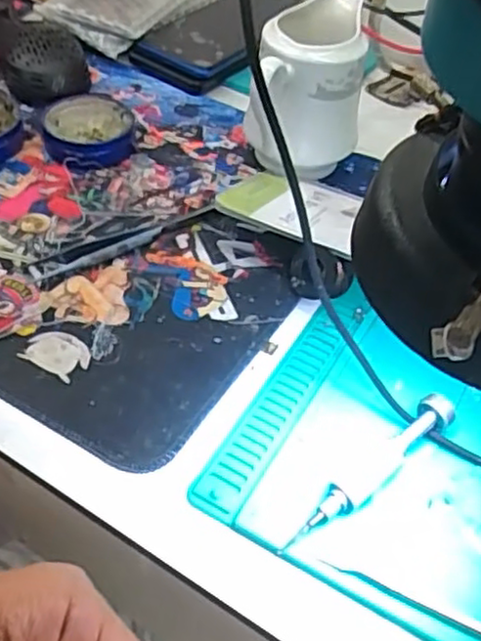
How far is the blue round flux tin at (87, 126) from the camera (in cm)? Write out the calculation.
Opposite edges: (41, 129), (135, 129)
True size across the line of sight ≈ 6.5 cm
Apparent size = 135 - 41 = 94 px
Focal length ≈ 690 px
Distance from the camera = focal length × true size / apparent size = 690 × 6.5 / 94 = 47.7 cm
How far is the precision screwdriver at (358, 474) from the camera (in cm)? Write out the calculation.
Opposite edges: (281, 551), (449, 399)
True size across the line of sight ≈ 10.4 cm
Apparent size = √((449 - 281)² + (551 - 399)²) = 227 px
Distance from the camera = focal length × true size / apparent size = 690 × 10.4 / 227 = 31.6 cm
